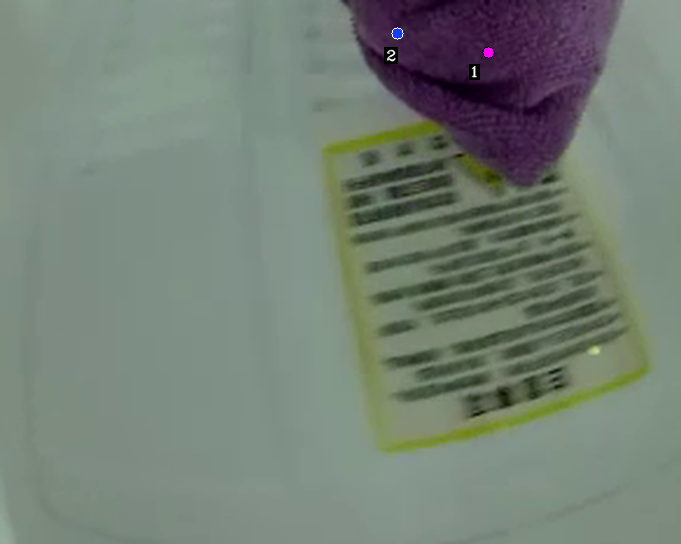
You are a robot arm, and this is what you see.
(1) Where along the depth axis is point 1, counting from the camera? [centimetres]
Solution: 7.3
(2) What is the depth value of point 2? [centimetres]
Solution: 7.8
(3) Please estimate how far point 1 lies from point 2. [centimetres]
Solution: 2.5
